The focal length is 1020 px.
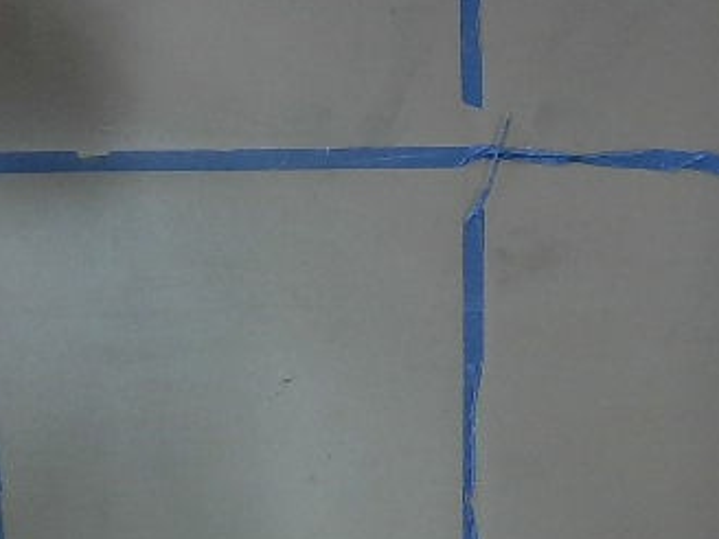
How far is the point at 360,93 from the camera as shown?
0.495m

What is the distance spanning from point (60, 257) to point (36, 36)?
106mm

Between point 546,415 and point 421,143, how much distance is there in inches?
5.88

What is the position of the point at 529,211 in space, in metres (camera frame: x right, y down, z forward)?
(0.083, -0.028, 0.494)

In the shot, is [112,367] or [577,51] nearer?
[577,51]

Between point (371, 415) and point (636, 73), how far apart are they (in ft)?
0.698

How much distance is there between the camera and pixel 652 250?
49.0 cm

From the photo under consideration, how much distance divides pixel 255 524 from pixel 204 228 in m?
0.154

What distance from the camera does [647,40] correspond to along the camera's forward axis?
477 mm

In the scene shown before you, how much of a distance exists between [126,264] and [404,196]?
0.466 ft

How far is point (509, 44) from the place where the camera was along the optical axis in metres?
0.484

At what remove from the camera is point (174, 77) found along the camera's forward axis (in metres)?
0.503

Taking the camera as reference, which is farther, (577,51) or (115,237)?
(115,237)

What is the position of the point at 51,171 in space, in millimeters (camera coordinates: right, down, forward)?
(-149, -47, 515)

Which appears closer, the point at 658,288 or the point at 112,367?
the point at 658,288

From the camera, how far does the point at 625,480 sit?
506 millimetres

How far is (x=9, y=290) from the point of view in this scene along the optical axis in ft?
1.726

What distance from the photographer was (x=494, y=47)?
0.485m

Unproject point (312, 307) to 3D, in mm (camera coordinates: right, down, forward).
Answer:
(-23, 19, 511)

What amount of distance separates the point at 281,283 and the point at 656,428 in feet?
0.661

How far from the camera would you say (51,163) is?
515 mm
